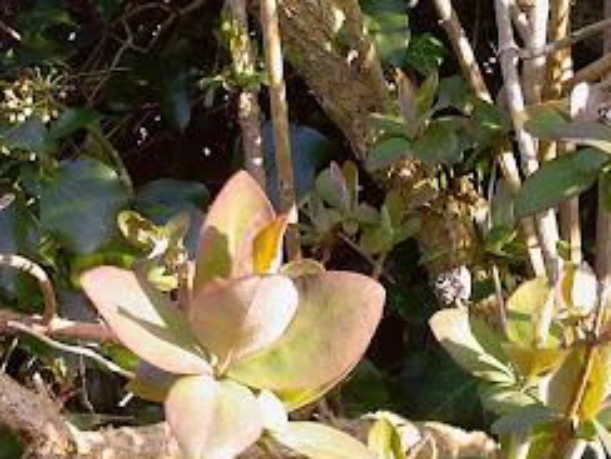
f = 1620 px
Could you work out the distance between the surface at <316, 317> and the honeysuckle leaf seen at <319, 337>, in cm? About 0.5 centimetres.
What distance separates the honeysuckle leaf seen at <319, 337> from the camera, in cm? That's 37.7 centimetres.
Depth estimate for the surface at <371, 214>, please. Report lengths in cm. Approximately 71.2 centimetres.
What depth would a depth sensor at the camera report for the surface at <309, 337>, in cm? Somewhere near 37.7 centimetres.
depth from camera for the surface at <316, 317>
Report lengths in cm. It's roughly 37.9 centimetres from the lens.
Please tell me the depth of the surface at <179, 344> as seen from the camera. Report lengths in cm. The surface at <179, 344> sits about 37.5 centimetres away.
